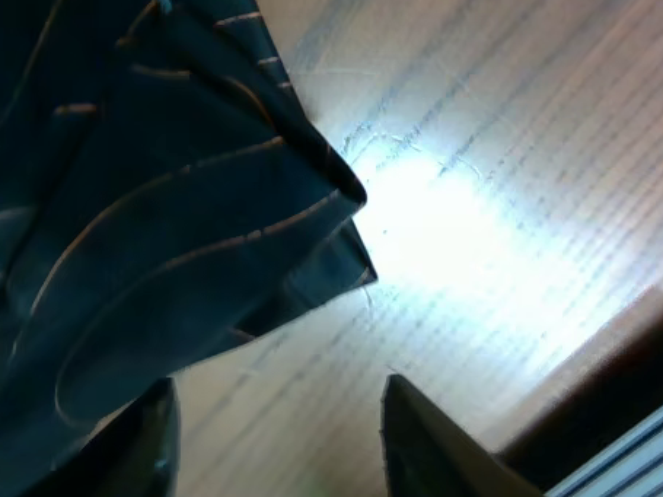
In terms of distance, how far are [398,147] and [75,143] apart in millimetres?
81

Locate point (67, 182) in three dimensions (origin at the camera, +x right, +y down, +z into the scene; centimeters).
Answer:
(-6.4, -1.6, 10.9)

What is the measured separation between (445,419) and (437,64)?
0.08m

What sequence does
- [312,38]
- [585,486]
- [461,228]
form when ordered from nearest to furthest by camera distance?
[312,38], [461,228], [585,486]

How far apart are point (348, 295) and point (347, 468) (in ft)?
0.29

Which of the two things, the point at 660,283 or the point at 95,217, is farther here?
the point at 660,283

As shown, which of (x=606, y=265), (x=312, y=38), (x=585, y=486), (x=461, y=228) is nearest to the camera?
(x=312, y=38)

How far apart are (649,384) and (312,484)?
13.4 centimetres

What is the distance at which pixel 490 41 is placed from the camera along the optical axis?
118 millimetres

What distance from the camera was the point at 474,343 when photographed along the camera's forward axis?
17.3cm

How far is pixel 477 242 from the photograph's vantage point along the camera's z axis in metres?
0.15

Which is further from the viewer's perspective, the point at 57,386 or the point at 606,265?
the point at 606,265

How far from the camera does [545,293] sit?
168 mm

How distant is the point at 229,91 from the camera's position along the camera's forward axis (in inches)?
4.23

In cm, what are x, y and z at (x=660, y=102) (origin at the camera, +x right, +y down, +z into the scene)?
(8.9, -4.0, 13.8)

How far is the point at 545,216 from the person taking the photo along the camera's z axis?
0.15 m

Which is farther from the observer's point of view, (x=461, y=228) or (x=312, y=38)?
(x=461, y=228)

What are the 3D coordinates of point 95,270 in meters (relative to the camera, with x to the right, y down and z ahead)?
(-0.061, 0.006, 0.116)

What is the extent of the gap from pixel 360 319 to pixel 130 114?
9.3 centimetres

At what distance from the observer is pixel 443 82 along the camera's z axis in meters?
0.12

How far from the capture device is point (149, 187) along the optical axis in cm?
11.2

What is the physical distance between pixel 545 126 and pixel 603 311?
8.1 cm

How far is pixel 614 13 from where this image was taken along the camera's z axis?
0.399ft
